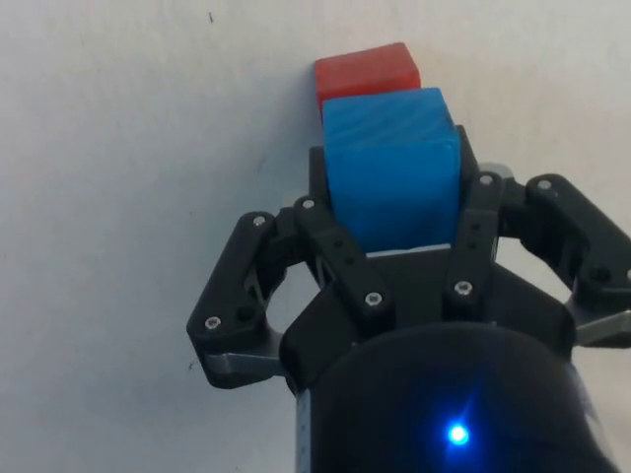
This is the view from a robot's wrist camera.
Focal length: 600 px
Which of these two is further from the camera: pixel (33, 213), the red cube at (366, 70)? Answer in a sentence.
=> Out of pixel (33, 213) and the red cube at (366, 70), the one further from the camera is pixel (33, 213).
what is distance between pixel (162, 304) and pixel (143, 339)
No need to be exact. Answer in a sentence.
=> Going straight from pixel (162, 304) to pixel (143, 339) covers 4 cm.
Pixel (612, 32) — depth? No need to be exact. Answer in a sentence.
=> Measured from the camera, pixel (612, 32) is 32 cm away.
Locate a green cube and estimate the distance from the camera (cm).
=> This image doesn't seem to have a green cube in it.
